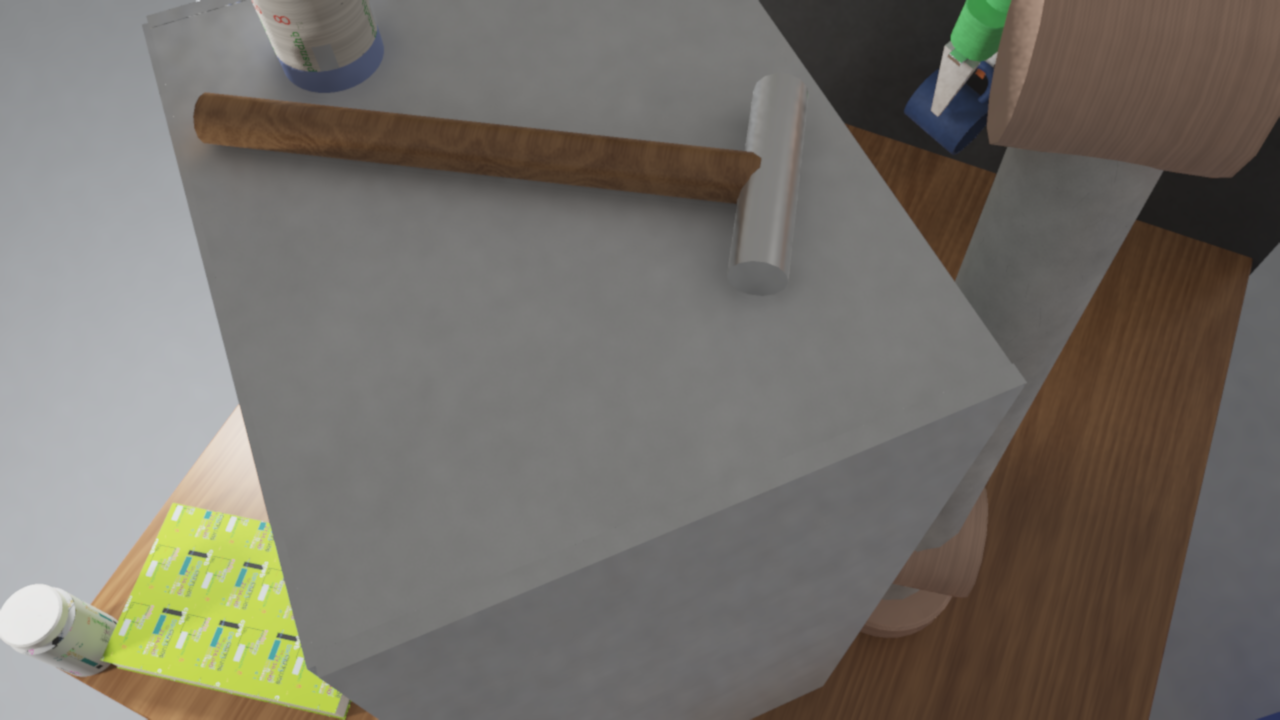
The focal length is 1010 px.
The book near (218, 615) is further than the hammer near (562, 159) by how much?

The book near (218, 615) is farther by 533 mm.

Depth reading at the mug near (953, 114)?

Approximately 1127 mm.

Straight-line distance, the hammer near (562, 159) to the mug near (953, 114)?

Somewhere around 789 mm.

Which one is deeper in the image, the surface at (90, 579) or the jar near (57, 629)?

The surface at (90, 579), I'd say.

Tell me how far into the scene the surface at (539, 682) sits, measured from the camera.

Around 515 mm.

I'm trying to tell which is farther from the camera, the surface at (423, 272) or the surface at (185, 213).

It would be the surface at (185, 213).

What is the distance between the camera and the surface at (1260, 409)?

1879 mm, roughly.

